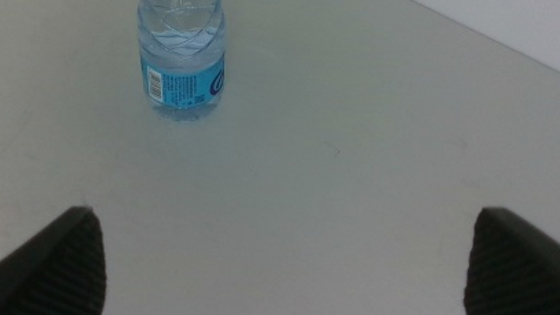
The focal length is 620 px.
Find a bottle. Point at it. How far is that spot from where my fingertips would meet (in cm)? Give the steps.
Where the fingertips would meet: at (291, 247), depth: about 11.9 cm
Bottle: at (182, 28), depth: about 42.7 cm
Ahead = object depth - fingertip depth = 42.7 - 11.9 = 30.8 cm
Right of the fingertips: about -5.8 cm
Down from the fingertips: about -6.8 cm
Distance = sqrt(ahead^2 + right^2 + down^2) = sqrt(30.8^2 + (-5.8)^2 + (-6.8)^2) = 32.1 cm
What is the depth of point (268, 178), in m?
0.480
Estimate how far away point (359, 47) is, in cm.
58.9
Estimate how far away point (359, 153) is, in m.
0.502
